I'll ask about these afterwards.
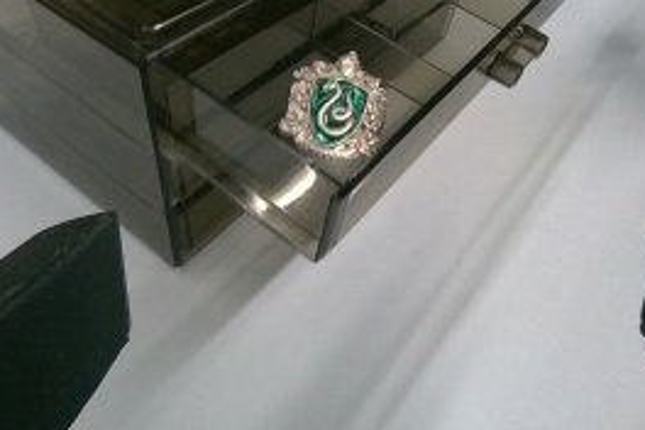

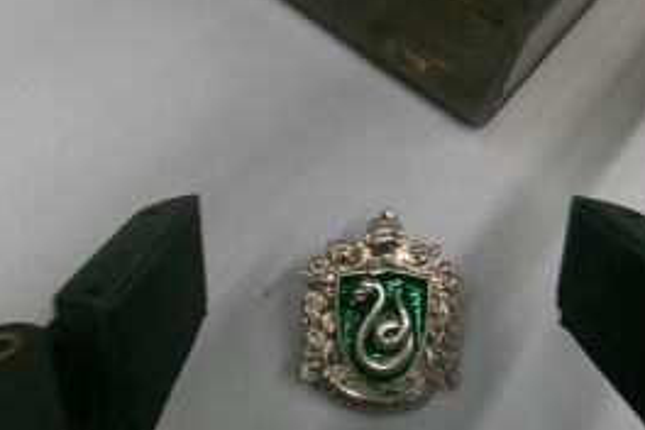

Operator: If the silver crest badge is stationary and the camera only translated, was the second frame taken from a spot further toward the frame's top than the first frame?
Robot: Yes.
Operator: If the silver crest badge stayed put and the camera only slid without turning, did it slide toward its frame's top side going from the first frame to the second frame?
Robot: Yes.
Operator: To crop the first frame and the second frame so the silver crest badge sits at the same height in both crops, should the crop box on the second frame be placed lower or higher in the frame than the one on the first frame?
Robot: Lower.
